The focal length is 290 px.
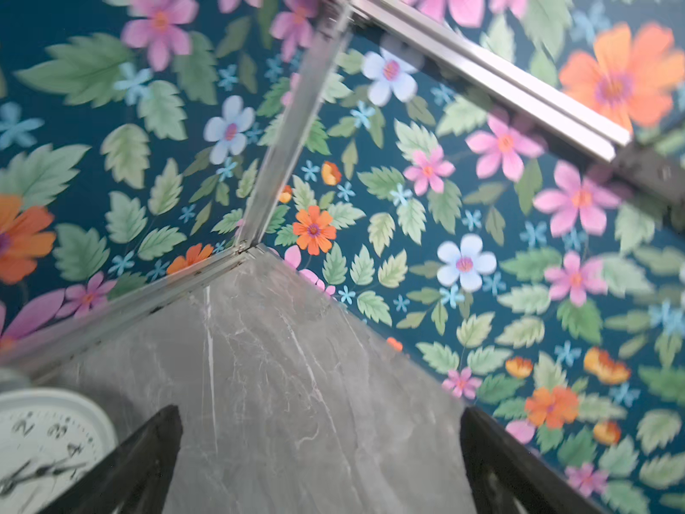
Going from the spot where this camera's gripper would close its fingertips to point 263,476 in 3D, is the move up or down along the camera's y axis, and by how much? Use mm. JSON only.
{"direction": "down", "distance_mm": 136}

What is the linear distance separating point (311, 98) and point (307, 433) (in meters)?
0.46

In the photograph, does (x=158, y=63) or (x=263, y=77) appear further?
(x=263, y=77)

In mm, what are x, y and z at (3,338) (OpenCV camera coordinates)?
(-324, 72, 250)

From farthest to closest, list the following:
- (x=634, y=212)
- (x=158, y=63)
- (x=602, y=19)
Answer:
1. (x=634, y=212)
2. (x=602, y=19)
3. (x=158, y=63)

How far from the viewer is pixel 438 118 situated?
0.44 m

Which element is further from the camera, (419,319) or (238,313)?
(419,319)

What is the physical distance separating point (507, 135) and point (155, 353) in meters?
0.51

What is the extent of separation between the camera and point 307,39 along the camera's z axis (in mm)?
426

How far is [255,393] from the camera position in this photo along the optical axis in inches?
12.32

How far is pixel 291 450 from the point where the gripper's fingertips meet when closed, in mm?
239

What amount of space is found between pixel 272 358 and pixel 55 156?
0.28 metres

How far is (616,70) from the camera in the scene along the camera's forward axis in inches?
14.90

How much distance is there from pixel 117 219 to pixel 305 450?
309 millimetres

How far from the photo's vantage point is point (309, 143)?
0.51 meters

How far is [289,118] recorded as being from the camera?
1.570 feet

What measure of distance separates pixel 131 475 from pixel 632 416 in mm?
669

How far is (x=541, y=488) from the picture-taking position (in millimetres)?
69

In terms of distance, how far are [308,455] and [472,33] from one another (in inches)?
20.90

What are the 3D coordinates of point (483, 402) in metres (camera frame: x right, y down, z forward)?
(0.252, 0.246, 0.536)

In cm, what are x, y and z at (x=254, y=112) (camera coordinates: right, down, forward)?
(-12.9, -19.5, 40.9)

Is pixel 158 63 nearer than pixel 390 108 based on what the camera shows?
Yes

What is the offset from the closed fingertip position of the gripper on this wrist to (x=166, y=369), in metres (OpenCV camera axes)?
(-0.172, 0.055, 0.186)

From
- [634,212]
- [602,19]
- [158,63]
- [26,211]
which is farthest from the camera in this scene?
[634,212]

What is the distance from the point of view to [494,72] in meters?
0.39

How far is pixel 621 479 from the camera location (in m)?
0.50

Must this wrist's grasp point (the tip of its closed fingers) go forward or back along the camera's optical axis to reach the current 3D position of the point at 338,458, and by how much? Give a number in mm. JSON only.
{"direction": "forward", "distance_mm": 215}
